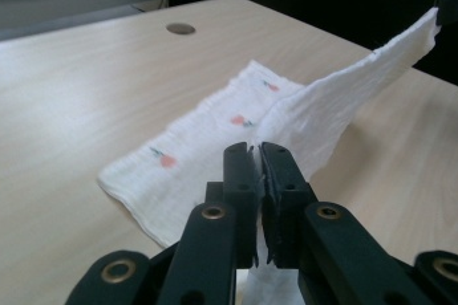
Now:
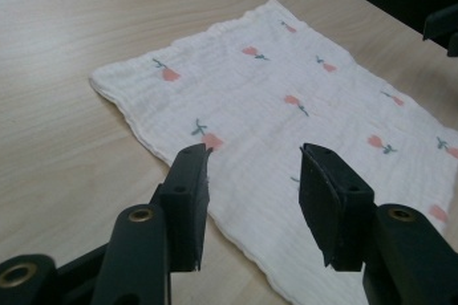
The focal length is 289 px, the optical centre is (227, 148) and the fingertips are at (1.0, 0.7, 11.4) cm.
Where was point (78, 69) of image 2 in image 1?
[87, 172]
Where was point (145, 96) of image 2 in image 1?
[147, 189]
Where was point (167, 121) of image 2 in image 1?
[169, 209]
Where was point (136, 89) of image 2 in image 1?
[138, 183]
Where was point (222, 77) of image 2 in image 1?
[214, 153]
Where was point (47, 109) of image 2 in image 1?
[63, 217]
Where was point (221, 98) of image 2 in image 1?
[215, 176]
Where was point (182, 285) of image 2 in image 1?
out of view
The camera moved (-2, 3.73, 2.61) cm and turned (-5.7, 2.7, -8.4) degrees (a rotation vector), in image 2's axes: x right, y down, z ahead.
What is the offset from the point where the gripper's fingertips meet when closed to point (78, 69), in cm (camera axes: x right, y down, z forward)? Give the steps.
Match in image 1: (87, 172)
Lens distortion: small
Without the rotation = (87, 172) rotated by (5.7, -2.7, 8.4) degrees = (70, 121)
Parallax in y = 121 - 69 = 52 px
Pixels from centre = 121 - 148 = -27 px
Depth = (focal length * move down - pixels from centre * move ahead) / parallax = (289 * 3.73 - (-27) * 2.61) / 52 = (1077.97 - (-70.47)) / 52 = 1148.44 / 52 = 22.1 cm
Right of the camera = (x - centre x) * depth / focal length = (78 - 227) * 22.1 / 289 = -11.4 cm
Down from the camera = (y - centre y) * depth / focal length = (69 - 148) * 22.1 / 289 = -6.0 cm
From the fingertips = (right, down, depth) - fingertips = (-11.4, -6.0, 22.1) - (1.0, 0.7, 11.4) = (-12.4, -6.7, 10.7) cm
If I closed now, would that point be between the fingertips? no
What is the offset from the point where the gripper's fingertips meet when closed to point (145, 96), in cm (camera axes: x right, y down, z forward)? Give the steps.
Match in image 1: (147, 189)
Lens distortion: small
Without the rotation = (147, 189) rotated by (5.7, -2.7, 8.4) degrees = (130, 147)
Parallax in y = 147 - 96 = 51 px
Pixels from centre = 147 - 148 = -1 px
Depth = (focal length * move down - pixels from centre * move ahead) / parallax = (289 * 3.73 - (-1) * 2.61) / 51 = (1077.97 - (-2.61)) / 51 = 1080.58 / 51 = 21.2 cm
Right of the camera = (x - centre x) * depth / focal length = (145 - 227) * 21.2 / 289 = -6.0 cm
Down from the camera = (y - centre y) * depth / focal length = (96 - 148) * 21.2 / 289 = -3.8 cm
From the fingertips = (right, down, depth) - fingertips = (-6.0, -3.8, 21.2) - (1.0, 0.7, 11.4) = (-7.0, -4.5, 9.8) cm
If I closed now, would that point be between the fingertips? no
